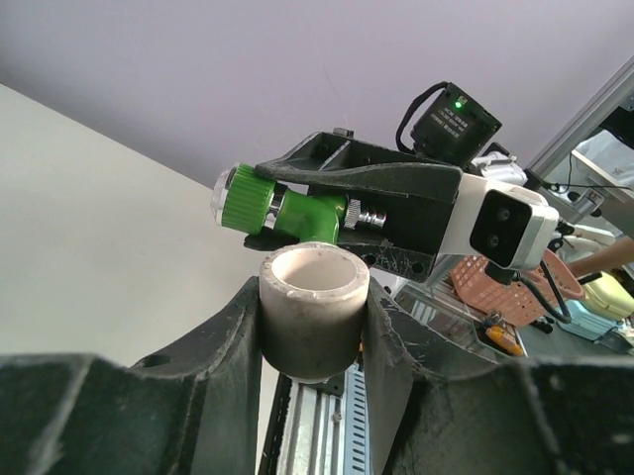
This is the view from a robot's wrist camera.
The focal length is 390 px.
The distance from the camera to the surface at (442, 232) is 248 mm.
The distance from the camera to the surface at (359, 302) is 116 mm.
The distance from the camera to the surface at (332, 273) is 131 mm.
The distance from the camera to the surface at (610, 347) is 3356 mm.
The distance from the camera to the surface at (180, 69) is 726 mm.
The distance from the camera to the surface at (606, 182) is 833 mm.
